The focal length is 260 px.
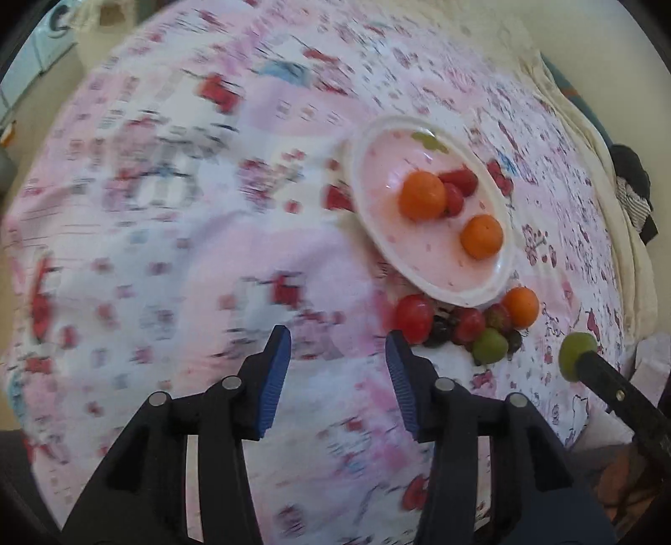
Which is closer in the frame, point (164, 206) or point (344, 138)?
point (164, 206)

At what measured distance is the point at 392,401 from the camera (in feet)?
0.490

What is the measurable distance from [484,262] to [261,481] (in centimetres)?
25.8

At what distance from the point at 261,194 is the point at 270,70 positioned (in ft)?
0.433

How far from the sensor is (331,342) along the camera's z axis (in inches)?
6.16

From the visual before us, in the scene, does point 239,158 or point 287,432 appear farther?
point 239,158

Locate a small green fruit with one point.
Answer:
(490, 346)

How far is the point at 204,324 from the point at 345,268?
9.6 centimetres

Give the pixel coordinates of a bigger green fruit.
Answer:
(577, 354)

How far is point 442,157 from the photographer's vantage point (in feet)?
0.831

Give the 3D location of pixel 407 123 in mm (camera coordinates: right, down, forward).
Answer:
(72, -150, 229)

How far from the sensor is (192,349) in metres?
0.122

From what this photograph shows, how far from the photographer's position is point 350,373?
15.6cm

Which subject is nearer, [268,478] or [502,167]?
[268,478]

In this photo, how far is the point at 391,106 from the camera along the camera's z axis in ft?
0.781

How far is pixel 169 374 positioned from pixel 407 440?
0.490 feet

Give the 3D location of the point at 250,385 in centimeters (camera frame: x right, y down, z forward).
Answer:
(-2.9, 3.9, 7.6)

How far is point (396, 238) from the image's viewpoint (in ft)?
0.672

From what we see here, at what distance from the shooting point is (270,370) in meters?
0.084
